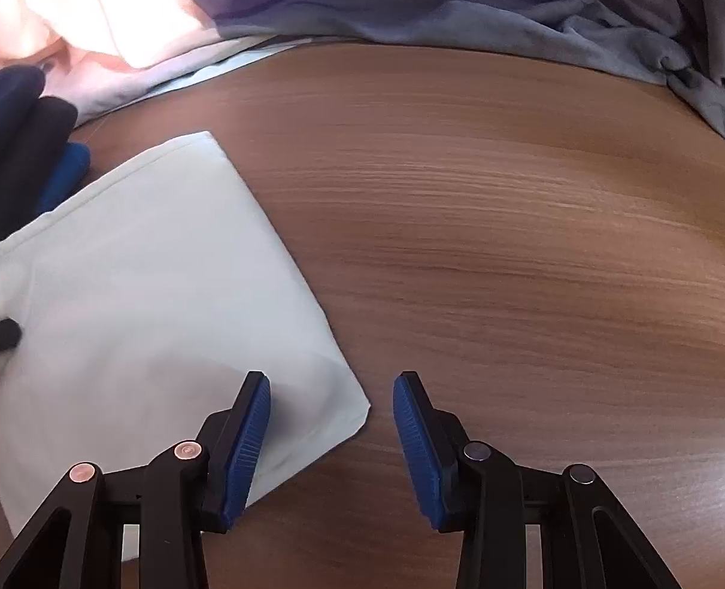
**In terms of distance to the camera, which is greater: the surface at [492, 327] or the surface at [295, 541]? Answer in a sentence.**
Comparing the surface at [295, 541] and the surface at [492, 327], the more distant object is the surface at [492, 327].

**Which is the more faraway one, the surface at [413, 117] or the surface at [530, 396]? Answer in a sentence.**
Of the surface at [413, 117] and the surface at [530, 396], the camera is farther from the surface at [413, 117].

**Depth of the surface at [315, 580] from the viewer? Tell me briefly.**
The surface at [315, 580] sits 4.5in from the camera.

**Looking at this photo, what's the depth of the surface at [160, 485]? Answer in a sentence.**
In camera coordinates, the surface at [160, 485] has a depth of 2.4in.

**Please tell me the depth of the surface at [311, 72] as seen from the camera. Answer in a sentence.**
The estimated depth of the surface at [311, 72] from the camera is 11.4in.

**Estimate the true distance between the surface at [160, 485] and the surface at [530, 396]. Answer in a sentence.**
The surface at [160, 485] and the surface at [530, 396] sit about 5.5in from each other.

